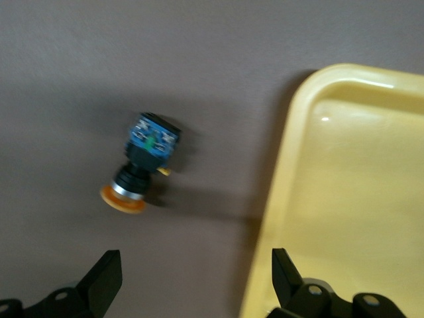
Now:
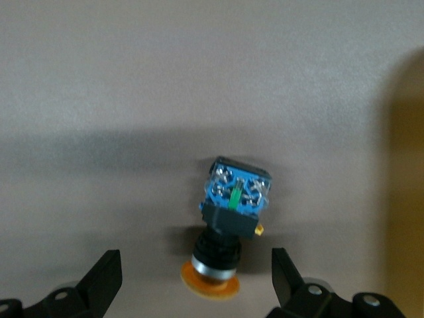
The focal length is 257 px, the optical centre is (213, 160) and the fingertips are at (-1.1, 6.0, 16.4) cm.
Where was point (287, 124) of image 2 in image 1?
[205, 101]
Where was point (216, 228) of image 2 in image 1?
[133, 163]
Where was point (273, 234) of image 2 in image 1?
[179, 180]
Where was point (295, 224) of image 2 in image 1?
[195, 177]
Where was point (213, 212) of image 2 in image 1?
[132, 149]
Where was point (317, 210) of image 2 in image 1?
[213, 169]
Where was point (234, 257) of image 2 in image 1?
[142, 185]
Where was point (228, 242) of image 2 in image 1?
[140, 174]
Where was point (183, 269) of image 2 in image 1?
[104, 188]
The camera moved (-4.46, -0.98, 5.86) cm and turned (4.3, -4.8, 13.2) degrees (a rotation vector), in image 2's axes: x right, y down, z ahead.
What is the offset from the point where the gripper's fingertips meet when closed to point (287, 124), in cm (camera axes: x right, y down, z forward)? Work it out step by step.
Match in image 1: (205, 101)
Lens distortion: small
Without the rotation = (205, 101) rotated by (-4.3, 4.8, -13.2) degrees = (215, 122)
Parallax in x = 215 − 287 = -72 px
Pixels from centre = 215 − 213 = 2 px
Depth = (focal length × move right − pixels from centre × move ahead) / parallax = (257 × (-4.46) − 2 × 5.86) / (-72) = (-1146.22 − 11.72) / (-72) = -1157.94 / (-72) = 16.1 cm
Right of the camera = (x − centre x) × depth / focal length = (287 − 213) × 16.1 / 257 = 4.6 cm
Down from the camera = (y − centre y) × depth / focal length = (124 − 160) × 16.1 / 257 = -2.3 cm
Offset = (right, down, depth) − fingertips = (4.6, -2.3, 16.1) − (-1.1, 6.0, 16.4) = (5.7, -8.3, -0.3) cm
Would the fingertips close on that exact spot? no
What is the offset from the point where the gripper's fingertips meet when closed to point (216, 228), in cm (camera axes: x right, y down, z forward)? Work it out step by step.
Match in image 1: (133, 163)
Lens distortion: small
Without the rotation = (133, 163) rotated by (-4.3, 4.8, -13.2) degrees = (160, 197)
Parallax in x = 160 − 216 = -56 px
Pixels from centre = 160 − 213 = -53 px
Depth = (focal length × move right − pixels from centre × move ahead) / parallax = (257 × (-4.46) − (-53) × 5.86) / (-56) = (-1146.22 − (-310.58)) / (-56) = -835.64 / (-56) = 14.9 cm
Right of the camera = (x − centre x) × depth / focal length = (216 − 213) × 14.9 / 257 = 0.2 cm
Down from the camera = (y − centre y) × depth / focal length = (228 − 160) × 14.9 / 257 = 3.9 cm
Offset = (right, down, depth) − fingertips = (0.2, 3.9, 14.9) − (-1.1, 6.0, 16.4) = (1.3, -2.1, -1.5) cm
Would the fingertips close on that exact spot? no
